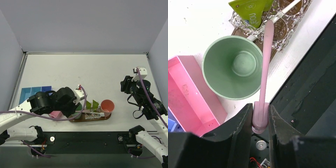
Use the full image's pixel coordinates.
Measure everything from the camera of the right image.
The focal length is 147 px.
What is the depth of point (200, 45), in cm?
33.3
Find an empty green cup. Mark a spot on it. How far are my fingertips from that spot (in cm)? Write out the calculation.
Where the fingertips would meet: at (260, 107), depth ≈ 14.9 cm
Empty green cup: at (233, 67), depth ≈ 32.1 cm
Ahead = object depth - fingertip depth = 32.1 - 14.9 = 17.2 cm
Right of the fingertips ≈ -6.5 cm
Down from the fingertips ≈ -6.9 cm
Total distance = √(ahead² + right² + down²) = √(17.2² + (-6.5)² + (-6.9)²) = 19.6 cm
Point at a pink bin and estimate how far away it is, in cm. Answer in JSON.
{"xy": [182, 91], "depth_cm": 35.2}
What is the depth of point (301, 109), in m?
0.384
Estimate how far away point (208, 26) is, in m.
0.324
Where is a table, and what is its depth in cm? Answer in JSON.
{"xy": [299, 44], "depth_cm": 34.6}
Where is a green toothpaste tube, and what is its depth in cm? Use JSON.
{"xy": [250, 9], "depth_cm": 18.3}
